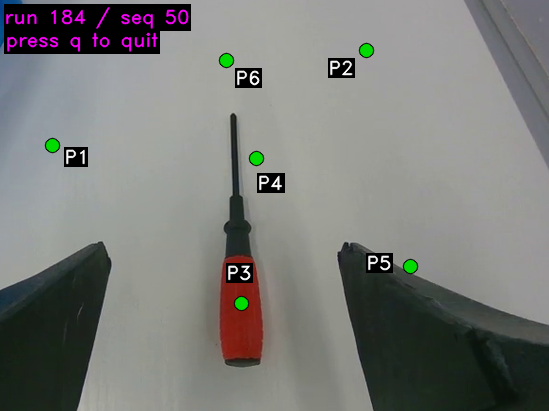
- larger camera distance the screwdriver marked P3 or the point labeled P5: point labeled P5
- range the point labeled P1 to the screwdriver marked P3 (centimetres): 17
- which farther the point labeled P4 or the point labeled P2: point labeled P2
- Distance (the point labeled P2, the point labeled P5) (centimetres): 17
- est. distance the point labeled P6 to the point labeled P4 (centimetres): 9
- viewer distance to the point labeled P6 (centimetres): 31
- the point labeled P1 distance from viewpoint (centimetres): 26
